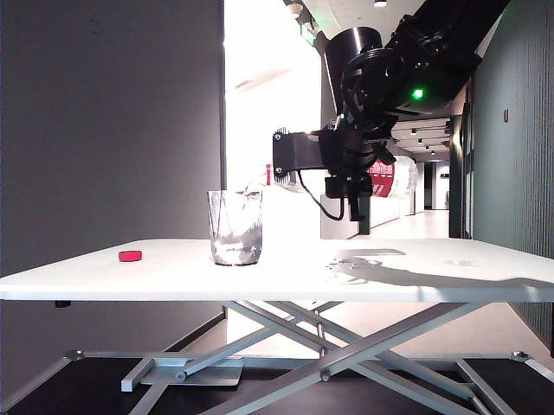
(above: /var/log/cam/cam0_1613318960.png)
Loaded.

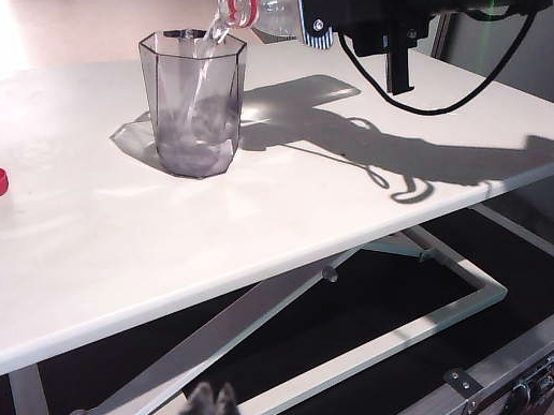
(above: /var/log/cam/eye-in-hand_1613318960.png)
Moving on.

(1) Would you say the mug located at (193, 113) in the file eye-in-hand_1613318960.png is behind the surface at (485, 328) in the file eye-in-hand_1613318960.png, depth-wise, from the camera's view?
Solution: no
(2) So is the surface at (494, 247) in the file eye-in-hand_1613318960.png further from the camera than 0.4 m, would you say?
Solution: yes
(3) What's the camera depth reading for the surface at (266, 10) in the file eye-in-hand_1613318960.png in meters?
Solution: 0.388 m
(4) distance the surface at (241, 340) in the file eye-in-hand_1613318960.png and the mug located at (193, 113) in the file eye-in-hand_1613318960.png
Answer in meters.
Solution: 0.255 m
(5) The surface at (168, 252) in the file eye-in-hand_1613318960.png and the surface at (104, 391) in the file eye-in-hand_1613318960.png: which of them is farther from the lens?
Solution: the surface at (104, 391) in the file eye-in-hand_1613318960.png
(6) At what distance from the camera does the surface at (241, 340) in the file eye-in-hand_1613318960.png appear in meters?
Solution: 0.510 m
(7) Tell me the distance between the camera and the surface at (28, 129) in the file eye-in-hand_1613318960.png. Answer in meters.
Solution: 0.461 m
